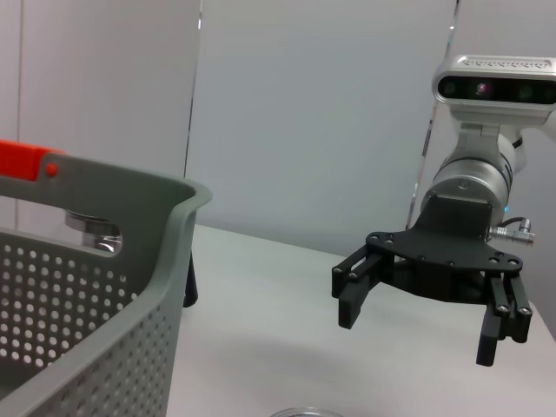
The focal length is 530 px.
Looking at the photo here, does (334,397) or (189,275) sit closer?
(334,397)

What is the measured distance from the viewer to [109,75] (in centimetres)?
65.8

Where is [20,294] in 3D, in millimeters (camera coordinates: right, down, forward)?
(-177, 58, 376)

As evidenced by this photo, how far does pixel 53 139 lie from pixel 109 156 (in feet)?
0.377

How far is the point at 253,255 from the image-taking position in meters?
0.777

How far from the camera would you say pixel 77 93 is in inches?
23.78

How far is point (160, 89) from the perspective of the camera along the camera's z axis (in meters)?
0.780

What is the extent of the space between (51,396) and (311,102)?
0.720 metres

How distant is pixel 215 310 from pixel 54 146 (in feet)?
0.825

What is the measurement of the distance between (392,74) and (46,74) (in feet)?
1.655

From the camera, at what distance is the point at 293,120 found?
85.9 cm

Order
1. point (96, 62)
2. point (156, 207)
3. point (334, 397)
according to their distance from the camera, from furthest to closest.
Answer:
point (96, 62) → point (334, 397) → point (156, 207)

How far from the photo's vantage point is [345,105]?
2.766 ft

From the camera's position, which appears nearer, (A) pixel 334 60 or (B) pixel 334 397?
(B) pixel 334 397

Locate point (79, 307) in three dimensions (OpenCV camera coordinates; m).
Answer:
(-0.133, 0.066, 0.368)

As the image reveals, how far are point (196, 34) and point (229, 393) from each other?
60.3 centimetres

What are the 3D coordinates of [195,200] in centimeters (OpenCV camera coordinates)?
(-4.1, -0.6, 28.6)

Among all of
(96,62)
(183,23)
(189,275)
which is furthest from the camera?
(183,23)

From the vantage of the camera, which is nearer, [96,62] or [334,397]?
[334,397]

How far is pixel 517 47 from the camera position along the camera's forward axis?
792 mm

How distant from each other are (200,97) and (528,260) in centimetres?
58.5

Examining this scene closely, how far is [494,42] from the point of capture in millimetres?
795

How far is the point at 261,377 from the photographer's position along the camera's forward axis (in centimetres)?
47.2
